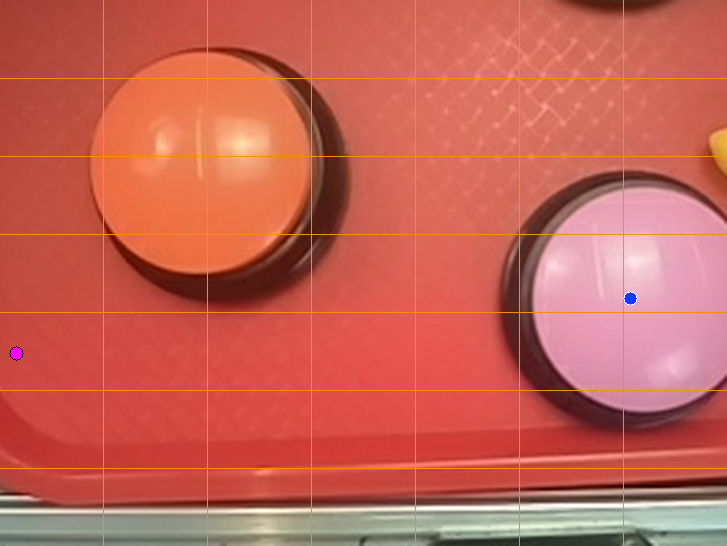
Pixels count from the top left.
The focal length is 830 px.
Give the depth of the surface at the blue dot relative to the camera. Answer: 9.9 inches
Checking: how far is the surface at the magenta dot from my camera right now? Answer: 12.1 inches
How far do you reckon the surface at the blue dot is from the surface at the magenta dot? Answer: 8.4 inches
